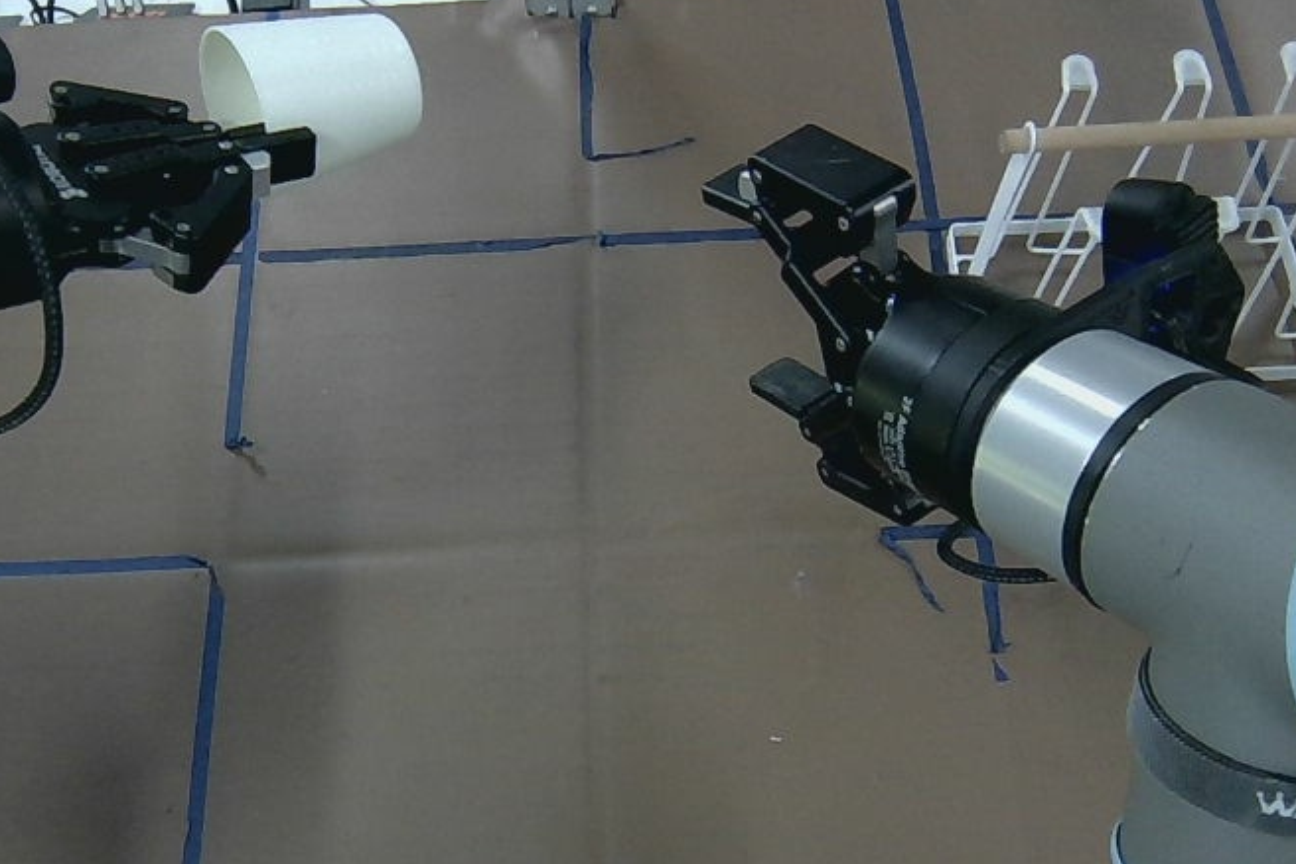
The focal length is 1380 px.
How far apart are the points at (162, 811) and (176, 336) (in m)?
0.347
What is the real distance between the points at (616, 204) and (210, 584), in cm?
39.6
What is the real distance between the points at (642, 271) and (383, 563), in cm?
28.2
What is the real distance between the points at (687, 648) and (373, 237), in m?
0.383
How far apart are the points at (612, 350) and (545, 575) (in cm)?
17.6
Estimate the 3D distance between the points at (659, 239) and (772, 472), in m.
0.203
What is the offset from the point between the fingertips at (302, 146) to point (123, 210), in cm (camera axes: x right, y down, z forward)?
-5.6, 4.8, -7.5
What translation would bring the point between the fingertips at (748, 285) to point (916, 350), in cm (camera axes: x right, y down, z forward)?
3.7, 4.7, -12.8
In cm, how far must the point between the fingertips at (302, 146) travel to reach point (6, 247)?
15.1
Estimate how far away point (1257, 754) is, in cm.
36.6
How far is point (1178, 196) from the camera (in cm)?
45.3
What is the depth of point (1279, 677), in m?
0.347
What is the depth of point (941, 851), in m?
0.793
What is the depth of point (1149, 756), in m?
0.405
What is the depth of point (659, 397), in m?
0.928
